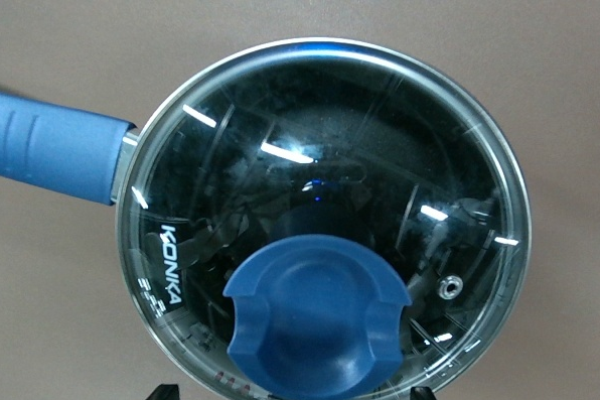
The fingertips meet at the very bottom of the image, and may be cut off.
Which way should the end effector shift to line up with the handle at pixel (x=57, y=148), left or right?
left
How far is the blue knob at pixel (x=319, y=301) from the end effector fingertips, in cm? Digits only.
6
